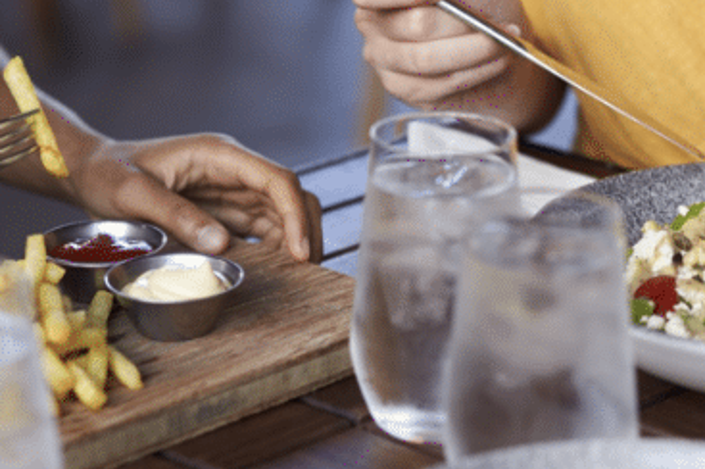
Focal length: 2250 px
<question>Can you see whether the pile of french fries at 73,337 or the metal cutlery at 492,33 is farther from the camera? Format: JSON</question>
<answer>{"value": "metal cutlery"}</answer>
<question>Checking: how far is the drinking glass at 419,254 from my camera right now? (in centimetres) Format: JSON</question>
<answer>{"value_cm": 89.3}</answer>
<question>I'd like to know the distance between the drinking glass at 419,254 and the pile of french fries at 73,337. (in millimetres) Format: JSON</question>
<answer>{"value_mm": 176}</answer>
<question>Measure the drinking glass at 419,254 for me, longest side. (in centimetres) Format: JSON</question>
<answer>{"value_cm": 12.8}</answer>
